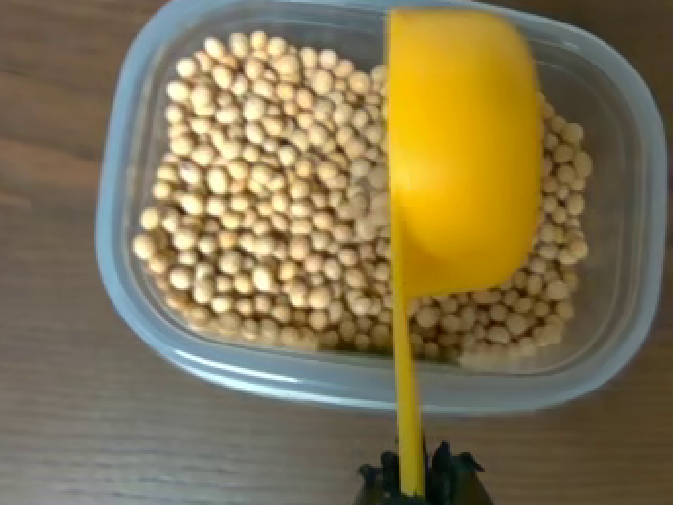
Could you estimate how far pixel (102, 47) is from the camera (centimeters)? 26.1 cm
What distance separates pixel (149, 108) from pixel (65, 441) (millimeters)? 128 mm
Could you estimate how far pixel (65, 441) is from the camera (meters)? 0.237 m
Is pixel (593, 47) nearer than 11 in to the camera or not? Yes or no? yes
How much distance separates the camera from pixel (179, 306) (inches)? 7.1 in
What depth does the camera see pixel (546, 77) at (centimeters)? 19.9 cm
